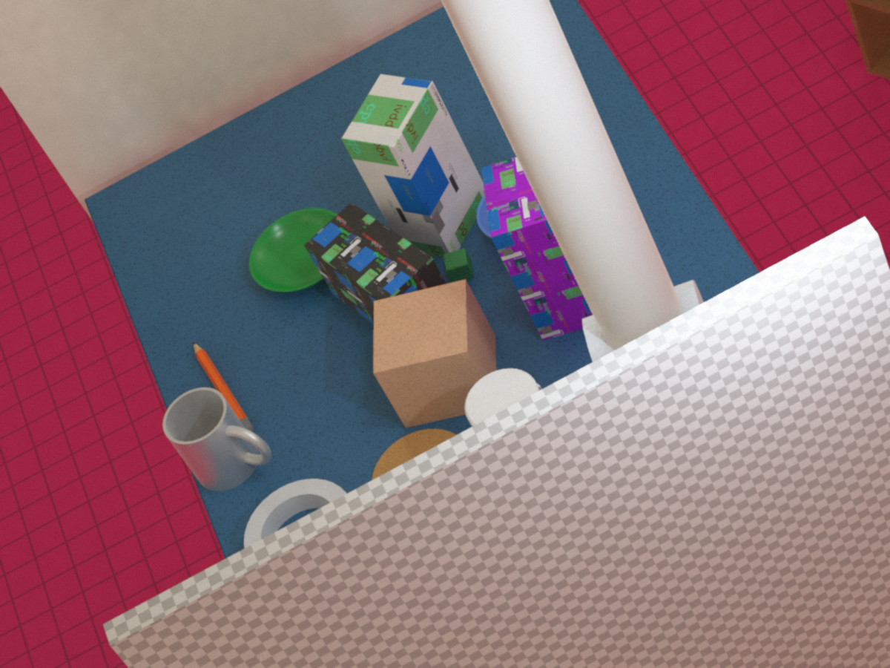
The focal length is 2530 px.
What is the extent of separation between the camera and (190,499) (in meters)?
3.61

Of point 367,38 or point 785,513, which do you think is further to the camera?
point 367,38

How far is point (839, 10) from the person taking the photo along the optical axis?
12.362ft

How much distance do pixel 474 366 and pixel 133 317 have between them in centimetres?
46.1

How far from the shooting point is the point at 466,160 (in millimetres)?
2533

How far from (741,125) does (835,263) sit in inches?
78.04

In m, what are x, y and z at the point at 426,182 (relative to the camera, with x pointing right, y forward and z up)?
(-0.019, 2.476, 0.148)

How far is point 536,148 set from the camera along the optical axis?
1904 millimetres

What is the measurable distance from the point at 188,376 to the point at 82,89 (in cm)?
36.8

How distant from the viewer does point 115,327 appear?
3.88 m

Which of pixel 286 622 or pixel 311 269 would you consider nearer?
pixel 286 622

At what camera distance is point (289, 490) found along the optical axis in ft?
7.87

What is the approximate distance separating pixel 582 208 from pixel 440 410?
19.51 inches

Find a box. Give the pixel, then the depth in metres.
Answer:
[368,261], 2.465 metres

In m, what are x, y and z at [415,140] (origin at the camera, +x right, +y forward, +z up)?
(-0.028, 2.447, 0.187)

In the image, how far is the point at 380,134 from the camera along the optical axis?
7.982 feet

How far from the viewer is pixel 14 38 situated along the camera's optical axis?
2.65 m

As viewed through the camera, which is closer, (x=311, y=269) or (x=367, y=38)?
(x=311, y=269)
